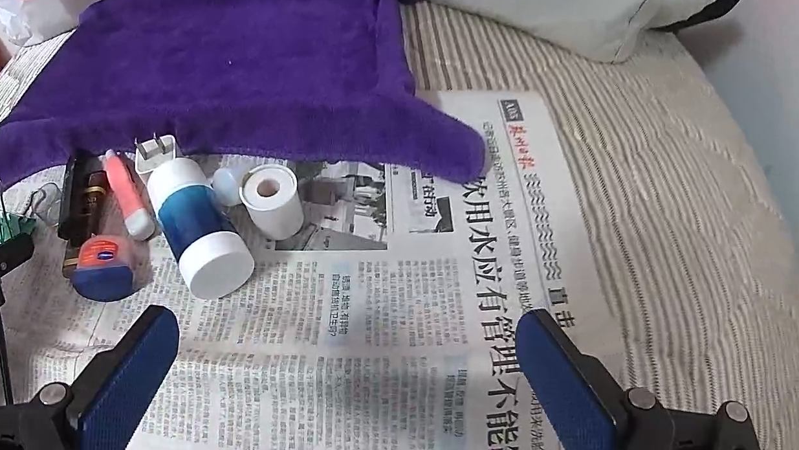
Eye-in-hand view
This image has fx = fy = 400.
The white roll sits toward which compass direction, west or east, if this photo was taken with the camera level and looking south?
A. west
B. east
B

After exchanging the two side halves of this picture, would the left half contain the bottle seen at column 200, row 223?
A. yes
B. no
B

